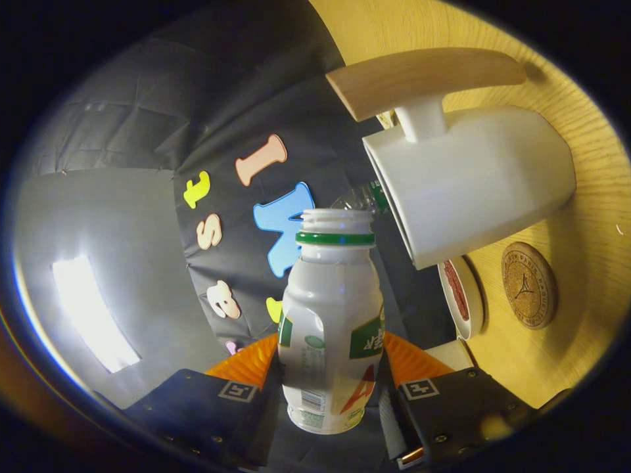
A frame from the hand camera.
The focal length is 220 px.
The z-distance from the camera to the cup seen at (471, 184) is 54 millimetres.
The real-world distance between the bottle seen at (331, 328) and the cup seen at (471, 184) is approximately 84 millimetres.
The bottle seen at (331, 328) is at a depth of 84 millimetres.
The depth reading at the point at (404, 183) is 62 millimetres.
